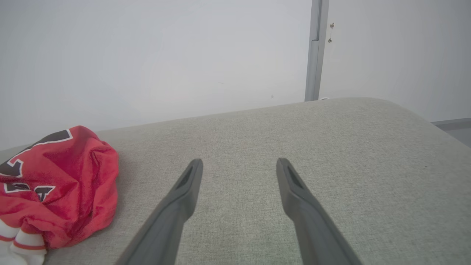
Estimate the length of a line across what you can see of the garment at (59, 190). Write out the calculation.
Physical size ≈ 12.9 cm
Endpoints: (59, 131), (59, 247)
Size in the image = 247 - 131 = 116 px
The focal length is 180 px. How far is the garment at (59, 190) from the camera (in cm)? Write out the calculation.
Distance from the camera = focal length * physical size / size in the image = 180 * 12.9 / 116 = 20.0 cm
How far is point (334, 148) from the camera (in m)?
0.256
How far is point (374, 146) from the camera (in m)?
0.253
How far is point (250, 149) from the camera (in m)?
0.274
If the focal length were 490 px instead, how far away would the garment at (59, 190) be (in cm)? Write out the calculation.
Distance from the camera = focal length * physical size / size in the image = 490 * 12.9 / 116 = 54.5 cm
